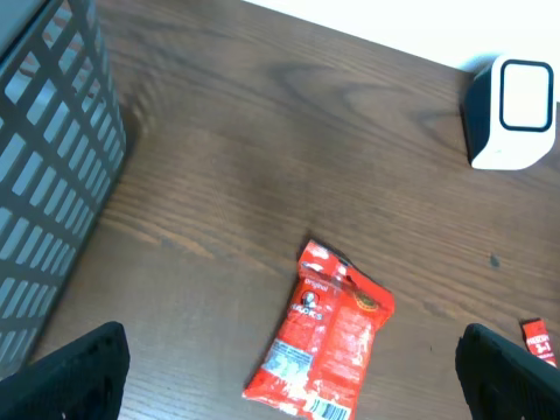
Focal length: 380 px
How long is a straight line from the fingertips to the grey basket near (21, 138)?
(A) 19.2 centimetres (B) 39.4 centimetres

A

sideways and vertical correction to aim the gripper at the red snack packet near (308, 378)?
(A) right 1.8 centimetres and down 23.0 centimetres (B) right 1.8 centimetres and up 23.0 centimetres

A

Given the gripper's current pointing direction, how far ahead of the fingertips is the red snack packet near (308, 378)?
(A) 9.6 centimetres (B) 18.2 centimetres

B

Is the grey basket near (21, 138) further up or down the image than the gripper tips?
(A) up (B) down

A

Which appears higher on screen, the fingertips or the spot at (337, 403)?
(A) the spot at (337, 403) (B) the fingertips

B

